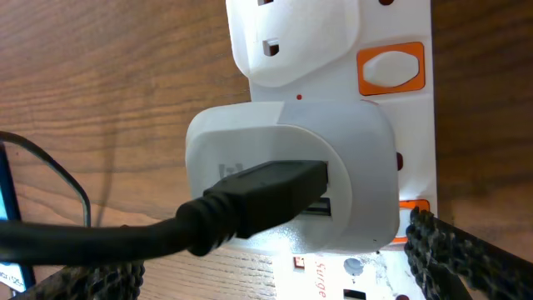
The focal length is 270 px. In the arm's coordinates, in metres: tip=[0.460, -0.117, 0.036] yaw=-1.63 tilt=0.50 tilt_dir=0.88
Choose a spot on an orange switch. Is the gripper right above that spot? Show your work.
Orange switch: pixel (390, 67)
Going straight down, the gripper lands at: (302, 204)
Error right in the image ≈ 0.036 m
Error up in the image ≈ 0.062 m
Image right, in the arm's axes = (cos(yaw), sin(yaw)) = (cos(-1.63), sin(-1.63)) = (-0.059, -0.998)
Image up, in the arm's axes = (-sin(yaw), cos(yaw)) = (0.998, -0.059)
Move = error right × image right + error up × image up = 0.036 × (-0.059, -0.998) + 0.062 × (0.998, -0.059) = (0.060, -0.040) m
Target = tip + move = (0.460, -0.117) + (0.060, -0.040) = (0.520, -0.157) m
Length of the move = √(0.060² + (-0.040)²) = 0.072 m
Lined up (within 0.02 m)? 0.072 ≥ 0.02, so no
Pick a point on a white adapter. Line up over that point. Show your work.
White adapter: pixel (321, 140)
Going straight down, the gripper lands at: (302, 204)
Error right in the image ≈ 0.022 m
Error up in the image ≈ 0.040 m
Image right, in the arm's axes = (cos(yaw), sin(yaw)) = (cos(-1.63), sin(-1.63)) = (-0.059, -0.998)
Image up, in the arm's axes = (-sin(yaw), cos(yaw)) = (0.998, -0.059)
Move = error right × image right + error up × image up = 0.022 × (-0.059, -0.998) + 0.040 × (0.998, -0.059) = (0.039, -0.024) m
Target = tip + move = (0.460, -0.117) + (0.039, -0.024) = (0.499, -0.141) m
Length of the move = √(0.039² + (-0.024)²) = 0.046 m
Lined up to begin with (within 0.02 m)? 0.046 ≥ 0.02, so no
